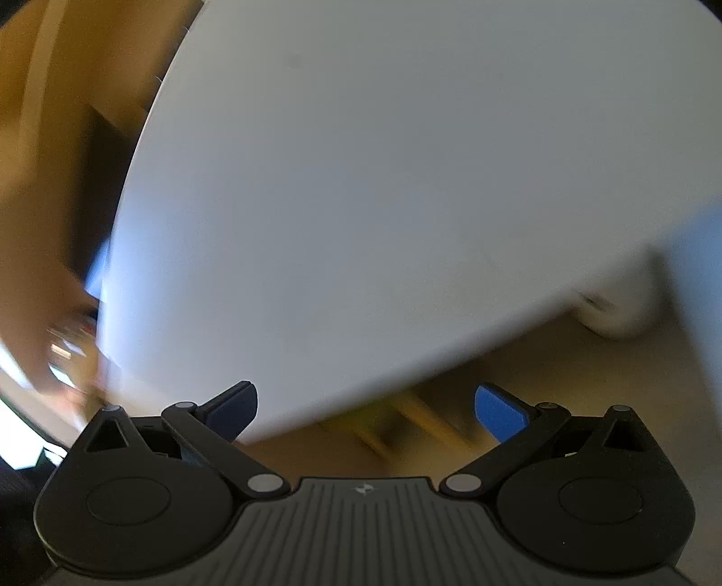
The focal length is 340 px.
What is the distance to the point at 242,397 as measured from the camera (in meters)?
0.112

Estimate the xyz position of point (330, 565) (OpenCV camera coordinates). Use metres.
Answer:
(-0.005, 0.037, 0.040)

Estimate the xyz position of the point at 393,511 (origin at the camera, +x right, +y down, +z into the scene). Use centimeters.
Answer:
(0.5, 3.4, 5.2)

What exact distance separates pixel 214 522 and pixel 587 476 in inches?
2.81

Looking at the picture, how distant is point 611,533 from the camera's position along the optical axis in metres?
0.038

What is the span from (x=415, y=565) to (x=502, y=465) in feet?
0.105

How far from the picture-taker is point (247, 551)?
1.63 inches

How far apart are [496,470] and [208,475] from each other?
59mm

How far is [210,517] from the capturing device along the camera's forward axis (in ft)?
0.154

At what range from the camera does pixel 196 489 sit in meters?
0.053

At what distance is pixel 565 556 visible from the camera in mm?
36

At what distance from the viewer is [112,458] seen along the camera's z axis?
5.4 centimetres

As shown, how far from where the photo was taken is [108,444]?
0.217ft

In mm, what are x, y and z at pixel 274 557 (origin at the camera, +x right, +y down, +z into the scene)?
(-13, 37, 41)

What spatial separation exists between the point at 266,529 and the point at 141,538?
23mm

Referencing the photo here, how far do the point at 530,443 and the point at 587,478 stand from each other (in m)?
0.019

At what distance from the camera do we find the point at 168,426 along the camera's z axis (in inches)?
2.99
